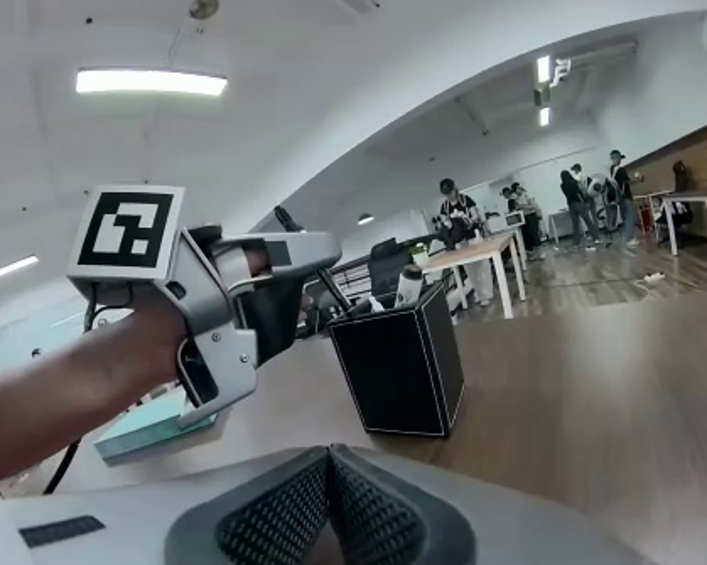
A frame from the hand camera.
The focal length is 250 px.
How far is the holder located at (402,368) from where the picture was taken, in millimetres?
The depth is 188 mm.
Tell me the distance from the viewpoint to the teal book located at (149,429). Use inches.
It's 11.9 in away.
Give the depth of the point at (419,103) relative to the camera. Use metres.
2.084 m from the camera.
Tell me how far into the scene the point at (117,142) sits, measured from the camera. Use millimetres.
About 2419 mm.
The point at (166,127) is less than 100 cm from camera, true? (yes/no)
no
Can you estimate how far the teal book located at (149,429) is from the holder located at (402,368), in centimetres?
They're about 42.9 cm apart.
